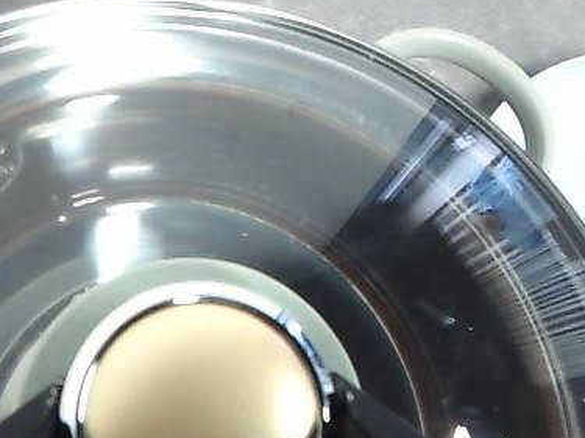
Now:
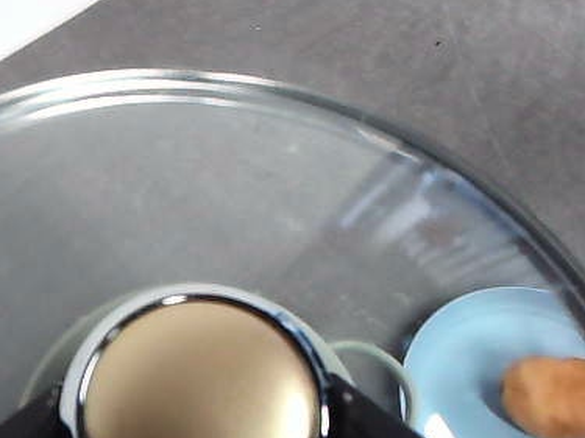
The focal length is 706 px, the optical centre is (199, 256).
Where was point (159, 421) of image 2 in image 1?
moved
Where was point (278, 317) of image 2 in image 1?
moved
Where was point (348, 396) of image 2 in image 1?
on the gripper
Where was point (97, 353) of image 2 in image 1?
moved
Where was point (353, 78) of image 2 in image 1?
out of view
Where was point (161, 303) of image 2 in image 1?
moved
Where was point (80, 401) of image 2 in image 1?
moved
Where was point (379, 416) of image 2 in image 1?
on the gripper
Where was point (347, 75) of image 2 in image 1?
out of view
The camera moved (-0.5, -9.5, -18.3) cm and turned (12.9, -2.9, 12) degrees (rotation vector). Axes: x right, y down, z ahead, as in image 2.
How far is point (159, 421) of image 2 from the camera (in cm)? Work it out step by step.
Same point in image 1: it moved, so can't triangulate
Depth ≈ 10.4 cm
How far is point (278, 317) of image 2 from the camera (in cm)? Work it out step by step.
Same point in image 1: it moved, so can't triangulate
Depth ≈ 11.4 cm
